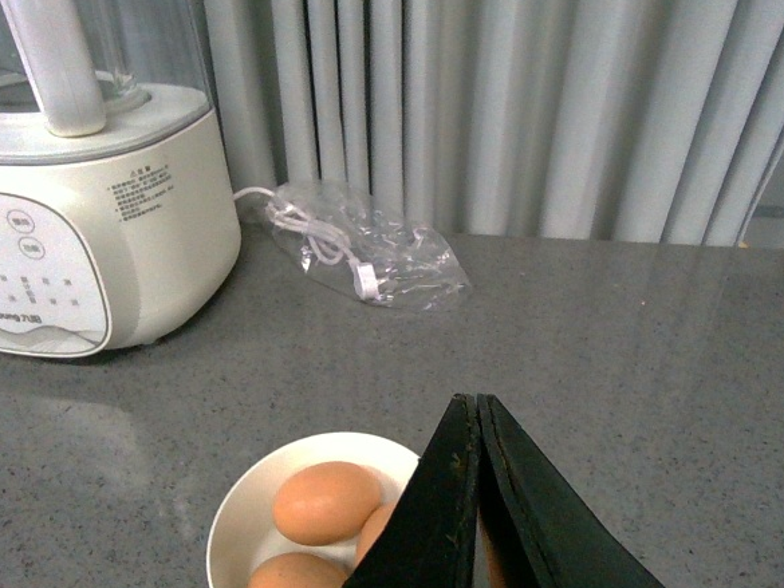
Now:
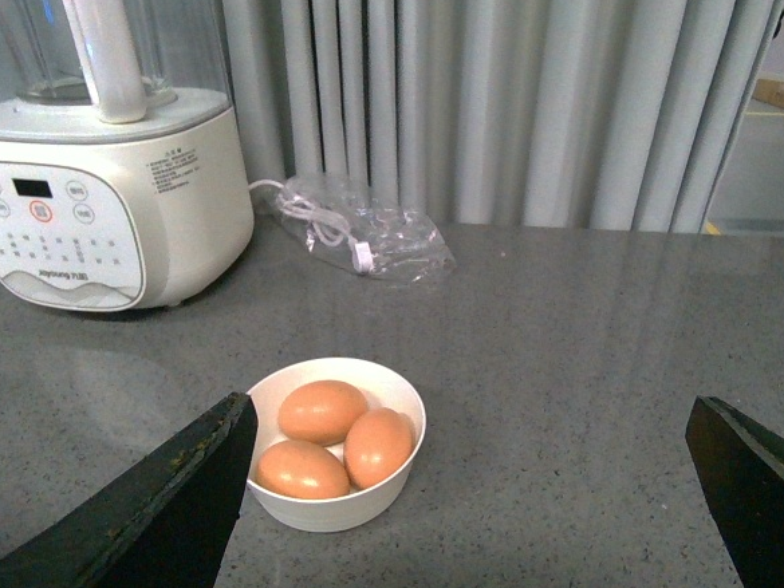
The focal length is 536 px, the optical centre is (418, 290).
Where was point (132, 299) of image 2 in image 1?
[95, 344]
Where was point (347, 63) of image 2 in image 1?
[346, 55]
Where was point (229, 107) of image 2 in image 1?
[209, 110]
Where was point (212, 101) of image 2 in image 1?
[188, 103]
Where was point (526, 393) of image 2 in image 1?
[563, 461]
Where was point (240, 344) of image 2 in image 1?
[226, 395]
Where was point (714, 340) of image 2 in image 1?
[772, 386]
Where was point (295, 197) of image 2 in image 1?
[288, 207]
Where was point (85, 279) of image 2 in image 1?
[38, 322]
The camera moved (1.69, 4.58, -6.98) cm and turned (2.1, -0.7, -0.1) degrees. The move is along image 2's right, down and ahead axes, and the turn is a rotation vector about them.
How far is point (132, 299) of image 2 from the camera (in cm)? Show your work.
Same point in image 1: (95, 344)
Lens distortion: small
Corrected for the turn = (95, 344) rotated by (-2.1, 0.7, 0.1) degrees = (102, 363)
Disparity in y = 363 - 299 = 64 px
Pixels from centre = 363 - 290 = 73 px
Depth = (focal length × move down - pixels from centre × move ahead) / disparity = (536 × 4.58 - 73 × (-6.98)) / 64 = (2454.88 - (-509.54)) / 64 = 2964.42 / 64 = 46.3 cm
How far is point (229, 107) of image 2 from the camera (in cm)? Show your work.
Same point in image 1: (209, 110)
Lens distortion: small
Corrected for the turn = (209, 110) rotated by (-2.1, 0.7, 0.1) degrees = (219, 132)
Disparity in y = 132 - 107 = 25 px
Pixels from centre = 132 - 290 = -158 px
Depth = (focal length × move down - pixels from centre × move ahead) / disparity = (536 × 4.58 - (-158) × (-6.98)) / 25 = (2454.88 - 1102.84) / 25 = 1352.04 / 25 = 54.1 cm
